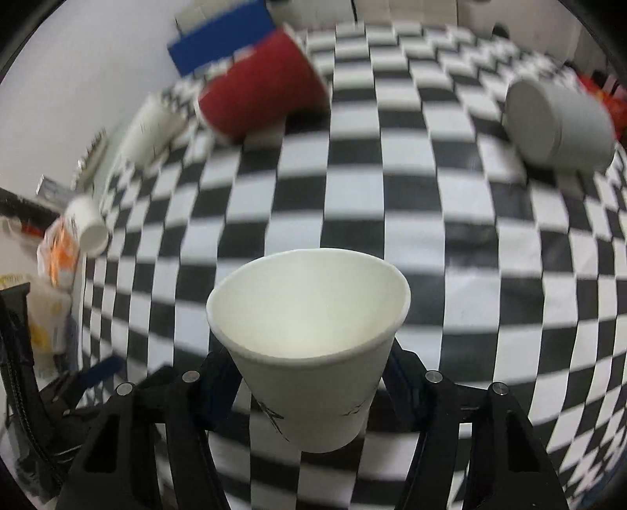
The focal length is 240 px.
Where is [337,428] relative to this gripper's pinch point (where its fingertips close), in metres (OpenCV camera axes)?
(0.011, 0.038, -0.036)

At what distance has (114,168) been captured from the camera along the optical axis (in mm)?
318

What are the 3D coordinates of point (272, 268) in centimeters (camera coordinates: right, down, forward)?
(-1.7, 0.1, 10.4)

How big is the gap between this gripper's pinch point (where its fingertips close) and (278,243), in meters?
0.082

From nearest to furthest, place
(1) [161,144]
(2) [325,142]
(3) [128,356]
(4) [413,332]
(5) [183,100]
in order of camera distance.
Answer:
(4) [413,332], (2) [325,142], (3) [128,356], (1) [161,144], (5) [183,100]

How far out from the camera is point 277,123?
0.697ft

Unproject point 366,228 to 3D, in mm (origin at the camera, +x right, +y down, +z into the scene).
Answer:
(39, -27, 168)

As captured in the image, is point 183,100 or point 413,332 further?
point 183,100

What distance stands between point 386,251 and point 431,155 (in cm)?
9.1

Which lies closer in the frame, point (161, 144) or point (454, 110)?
point (454, 110)

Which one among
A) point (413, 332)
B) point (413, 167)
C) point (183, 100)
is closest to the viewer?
point (413, 332)

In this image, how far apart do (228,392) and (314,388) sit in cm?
3.9

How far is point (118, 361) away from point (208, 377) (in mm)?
265

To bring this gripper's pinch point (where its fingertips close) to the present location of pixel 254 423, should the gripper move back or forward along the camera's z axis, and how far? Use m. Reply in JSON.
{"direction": "forward", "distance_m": 0.032}

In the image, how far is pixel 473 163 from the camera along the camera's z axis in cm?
15.2

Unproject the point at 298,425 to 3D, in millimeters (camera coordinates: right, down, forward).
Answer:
(-6, 67, 86)

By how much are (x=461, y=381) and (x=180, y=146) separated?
0.383m

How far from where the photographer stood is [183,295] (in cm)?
20.2

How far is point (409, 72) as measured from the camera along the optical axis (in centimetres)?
18.5

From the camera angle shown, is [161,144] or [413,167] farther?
[161,144]

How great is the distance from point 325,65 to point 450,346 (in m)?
0.317

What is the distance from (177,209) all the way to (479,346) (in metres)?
0.300

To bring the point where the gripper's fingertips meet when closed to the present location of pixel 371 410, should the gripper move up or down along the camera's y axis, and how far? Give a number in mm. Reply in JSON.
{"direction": "down", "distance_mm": 63}

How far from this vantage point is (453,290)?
5.62 inches

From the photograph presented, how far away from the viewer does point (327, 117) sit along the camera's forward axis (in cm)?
19.7

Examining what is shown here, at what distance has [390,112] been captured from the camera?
181 millimetres

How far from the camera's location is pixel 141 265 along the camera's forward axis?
230 mm
